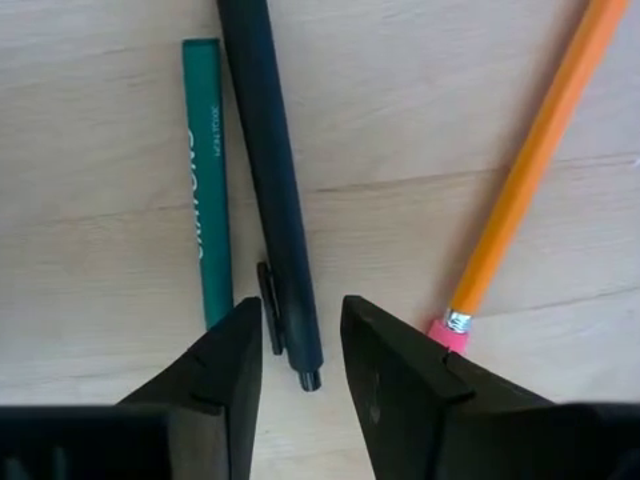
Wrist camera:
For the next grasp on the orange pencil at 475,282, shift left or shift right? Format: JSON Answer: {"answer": "right"}
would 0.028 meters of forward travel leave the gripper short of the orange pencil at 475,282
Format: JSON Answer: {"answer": false}
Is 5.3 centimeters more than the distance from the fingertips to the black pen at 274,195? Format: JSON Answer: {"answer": true}
